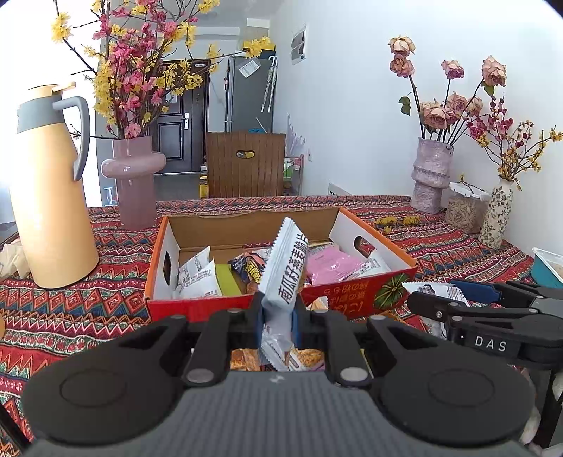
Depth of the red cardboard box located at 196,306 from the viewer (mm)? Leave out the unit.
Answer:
231
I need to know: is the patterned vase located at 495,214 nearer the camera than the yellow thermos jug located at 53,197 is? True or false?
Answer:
false
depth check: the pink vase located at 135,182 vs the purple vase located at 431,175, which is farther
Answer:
purple vase
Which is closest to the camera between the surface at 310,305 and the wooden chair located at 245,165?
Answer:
surface at 310,305
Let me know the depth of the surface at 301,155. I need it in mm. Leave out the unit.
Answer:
2195
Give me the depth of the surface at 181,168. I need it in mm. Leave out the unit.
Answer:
4469
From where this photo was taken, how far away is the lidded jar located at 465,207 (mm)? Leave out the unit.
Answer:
597
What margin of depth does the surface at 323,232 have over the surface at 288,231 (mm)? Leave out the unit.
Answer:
365
